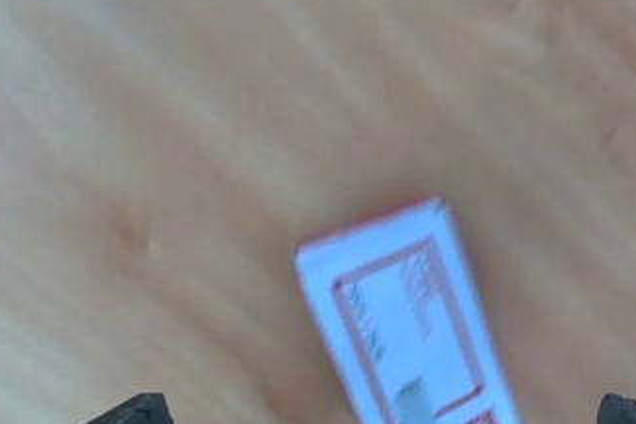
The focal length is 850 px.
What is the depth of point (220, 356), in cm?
21.2
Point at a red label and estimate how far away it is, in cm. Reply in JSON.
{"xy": [413, 356], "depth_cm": 20.9}
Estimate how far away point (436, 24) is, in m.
0.20
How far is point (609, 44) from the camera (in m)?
0.21
